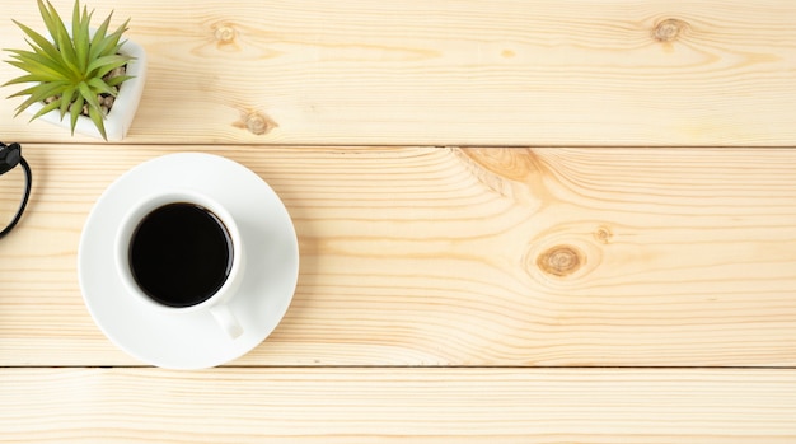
distance from the white coffee cup at pixel 137,233 to the white ceramic planter at pixel 118,107 is roughly 3.4 inches
Width-wise, the white saucer comes in at 5.6 inches.
The width across the white coffee cup works out to 3.1 inches.
The cup rim is approximately 3.2 inches in width.
